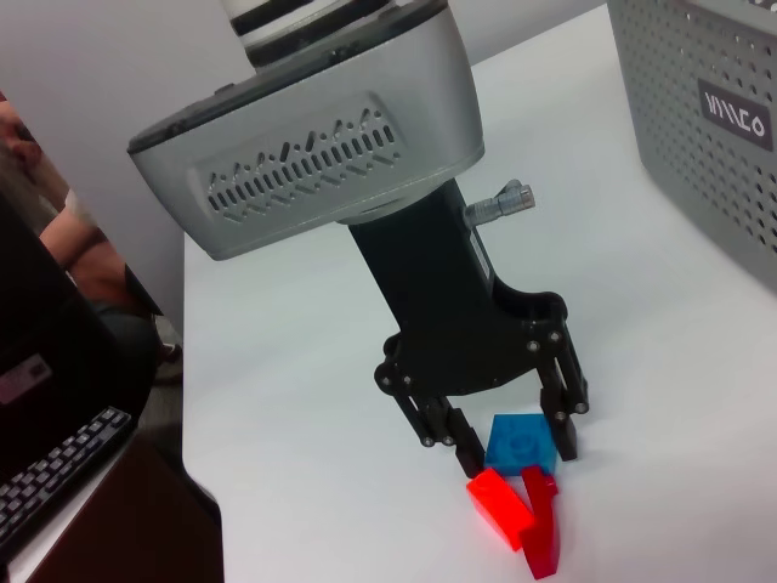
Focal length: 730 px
In camera coordinates, the keyboard has a depth of 78.9 cm.
The breadth of the blue block is about 3.2 cm.
